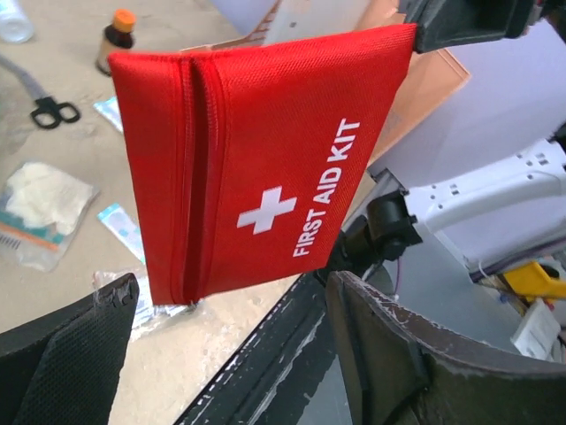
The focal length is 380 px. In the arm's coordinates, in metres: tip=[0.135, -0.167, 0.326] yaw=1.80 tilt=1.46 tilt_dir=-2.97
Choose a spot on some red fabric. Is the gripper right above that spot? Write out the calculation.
Red fabric: pixel (236, 114)
Spot straight below the gripper: (94, 401)
Offset right in the picture: about -0.020 m (as if seen from straight overhead; perspective puts the point's pixel right of the landing spot)
Offset up in the picture: about 0.051 m
Picture right, in the arm's axes = (cos(yaw), sin(yaw)) = (cos(1.80), sin(1.80)) = (-0.227, 0.974)
Picture up, in the arm's axes = (-sin(yaw), cos(yaw)) = (-0.974, -0.227)
Move = offset right * picture right + offset up * picture up = -0.020 * (-0.227, 0.974) + 0.051 * (-0.974, -0.227) = (-0.045, -0.031) m
Target = tip + move = (0.135, -0.167) + (-0.045, -0.031) = (0.090, -0.198) m
Length of the move = sqrt((-0.045)^2 + (-0.031)^2) = 0.055 m
Lined up (within 0.02 m)? 0.055 >= 0.02, so no
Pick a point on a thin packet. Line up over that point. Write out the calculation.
Thin packet: pixel (26, 227)
Spot straight below the gripper: (94, 401)
Offset right in the picture: about -0.114 m
Offset up in the picture: about 0.166 m
Picture right, in the arm's axes = (cos(yaw), sin(yaw)) = (cos(1.80), sin(1.80)) = (-0.227, 0.974)
Picture up, in the arm's axes = (-sin(yaw), cos(yaw)) = (-0.974, -0.227)
Move = offset right * picture right + offset up * picture up = -0.114 * (-0.227, 0.974) + 0.166 * (-0.974, -0.227) = (-0.136, -0.149) m
Target = tip + move = (0.135, -0.167) + (-0.136, -0.149) = (-0.001, -0.316) m
Length of the move = sqrt((-0.136)^2 + (-0.149)^2) = 0.202 m
Already lined up (within 0.02 m)? 0.202 >= 0.02, so no
